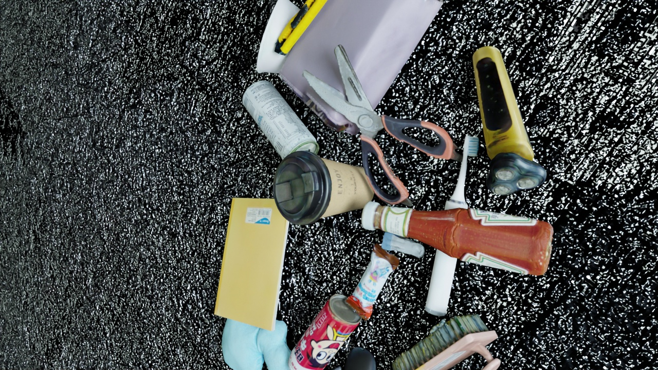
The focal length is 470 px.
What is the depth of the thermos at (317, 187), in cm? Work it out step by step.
Edges: (273, 191), (373, 192)
Physical size across the view ≈ 13.1 cm
Apparent size = sqrt((373 - 273)^2 + (192 - 191)^2) = 100 px
Distance from the camera = focal length * physical size / apparent size = 470 * 13.1 / 100 = 61.6 cm
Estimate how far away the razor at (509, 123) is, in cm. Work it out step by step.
Edges: (493, 46), (511, 194)
Physical size across the view ≈ 16.4 cm
Apparent size = sqrt((511 - 493)^2 + (194 - 46)^2) = 149 px
Distance from the camera = focal length * physical size / apparent size = 470 * 16.4 / 149 = 51.7 cm
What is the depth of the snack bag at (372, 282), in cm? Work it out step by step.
Edges: (387, 252), (356, 312)
Physical size across the view ≈ 9.3 cm
Apparent size = sqrt((387 - 356)^2 + (312 - 252)^2) = 68 px
Distance from the camera = focal length * physical size / apparent size = 470 * 9.3 / 68 = 64.3 cm
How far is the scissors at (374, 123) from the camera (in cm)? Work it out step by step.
Edges: (305, 71), (407, 204)
Physical size across the view ≈ 20.6 cm
Apparent size = sqrt((407 - 305)^2 + (204 - 71)^2) = 168 px
Distance from the camera = focal length * physical size / apparent size = 470 * 20.6 / 168 = 57.6 cm
